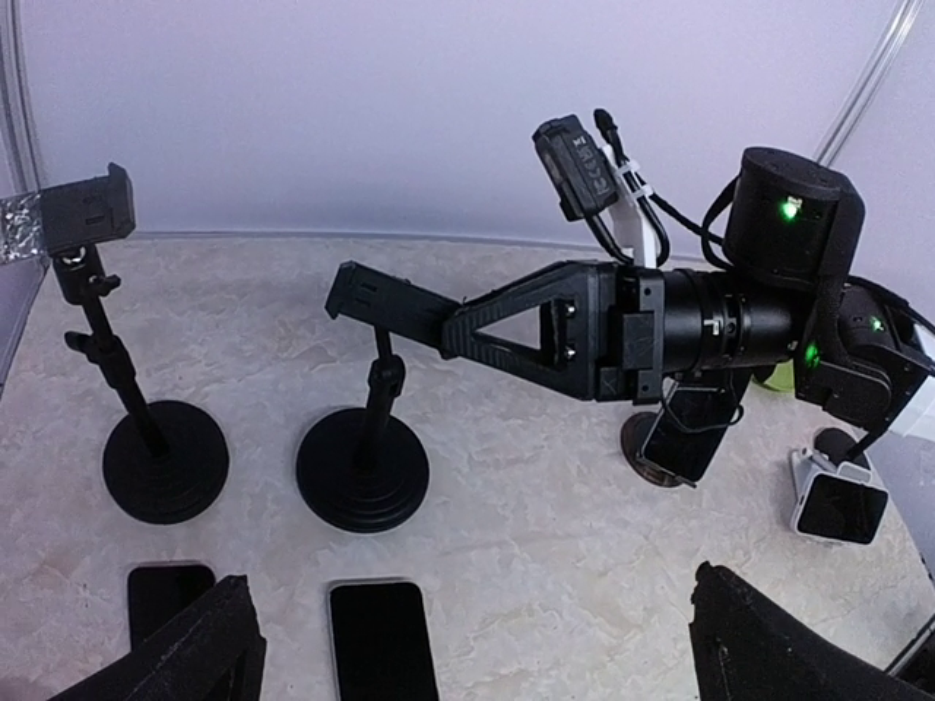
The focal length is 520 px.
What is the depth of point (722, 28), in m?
0.532
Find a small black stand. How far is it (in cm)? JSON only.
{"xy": [361, 466], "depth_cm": 40.5}
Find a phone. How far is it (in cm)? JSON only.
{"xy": [377, 617], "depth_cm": 33.9}
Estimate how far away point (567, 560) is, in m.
0.420
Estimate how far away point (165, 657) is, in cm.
6.1
